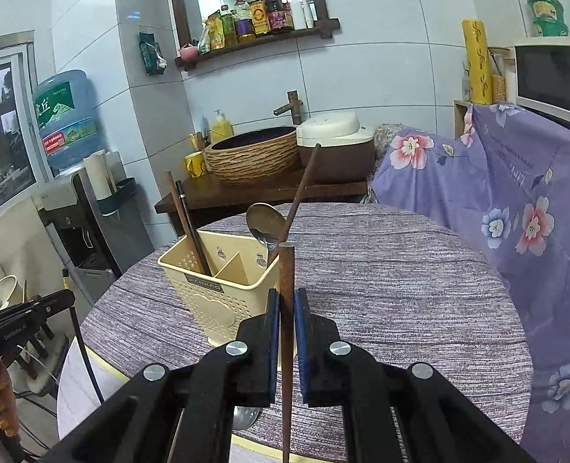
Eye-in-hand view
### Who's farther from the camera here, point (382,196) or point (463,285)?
Point (382,196).

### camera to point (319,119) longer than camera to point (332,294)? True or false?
True.

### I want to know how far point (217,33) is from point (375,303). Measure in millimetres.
About 1188 millimetres.

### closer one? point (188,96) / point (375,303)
Point (375,303).

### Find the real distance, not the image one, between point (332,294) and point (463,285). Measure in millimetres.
About 214 millimetres.

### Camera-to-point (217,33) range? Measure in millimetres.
About 901 millimetres.

